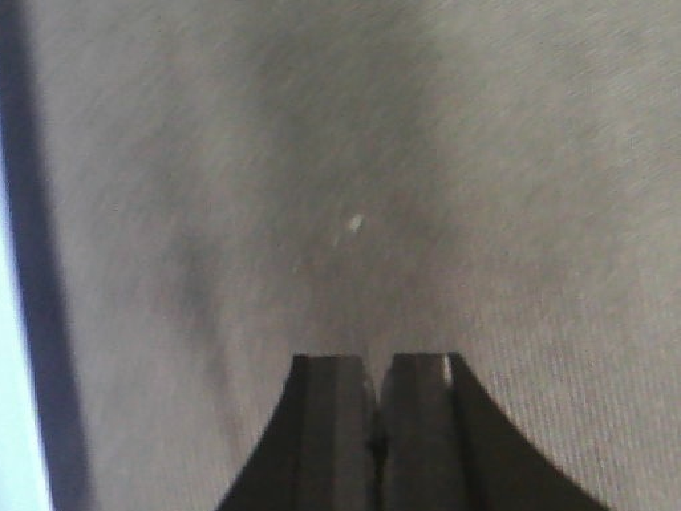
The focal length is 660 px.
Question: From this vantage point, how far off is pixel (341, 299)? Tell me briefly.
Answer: Along the camera's viewing axis, pixel (341, 299) is 22.3 cm out.

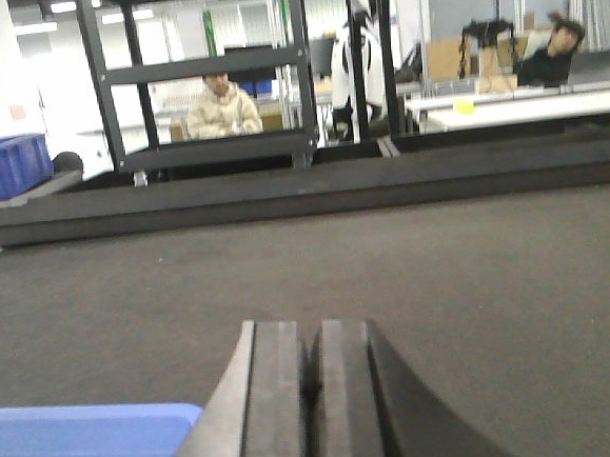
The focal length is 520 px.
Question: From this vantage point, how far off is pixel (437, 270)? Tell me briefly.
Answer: Along the camera's viewing axis, pixel (437, 270) is 68.1 cm out.

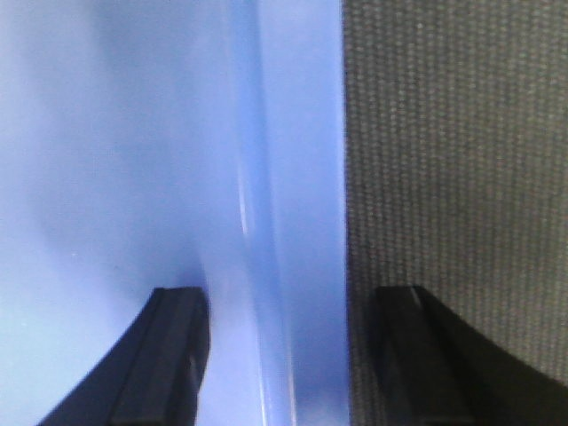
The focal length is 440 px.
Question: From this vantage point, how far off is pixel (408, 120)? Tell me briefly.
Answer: Along the camera's viewing axis, pixel (408, 120) is 11.0 cm out.

